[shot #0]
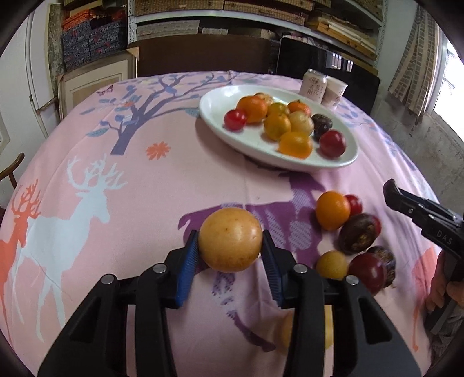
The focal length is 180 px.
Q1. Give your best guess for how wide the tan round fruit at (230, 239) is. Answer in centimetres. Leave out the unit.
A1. 4.0

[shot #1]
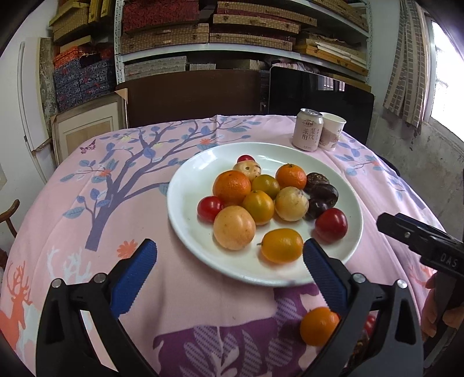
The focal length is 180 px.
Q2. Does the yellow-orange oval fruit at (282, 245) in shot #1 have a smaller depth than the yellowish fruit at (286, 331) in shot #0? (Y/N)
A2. N

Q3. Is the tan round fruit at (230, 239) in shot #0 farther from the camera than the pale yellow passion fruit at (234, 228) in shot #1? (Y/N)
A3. N

